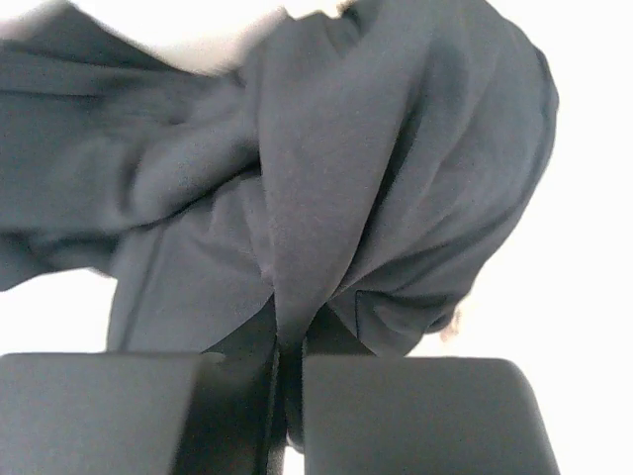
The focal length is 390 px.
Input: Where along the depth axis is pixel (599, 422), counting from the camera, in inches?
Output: 10.9 inches
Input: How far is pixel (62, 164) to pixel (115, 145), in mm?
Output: 31 millimeters
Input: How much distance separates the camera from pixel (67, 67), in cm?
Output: 20.5 centimeters
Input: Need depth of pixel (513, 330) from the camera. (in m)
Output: 0.278 meters
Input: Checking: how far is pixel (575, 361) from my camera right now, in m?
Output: 0.276 meters
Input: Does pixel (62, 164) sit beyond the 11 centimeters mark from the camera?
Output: yes
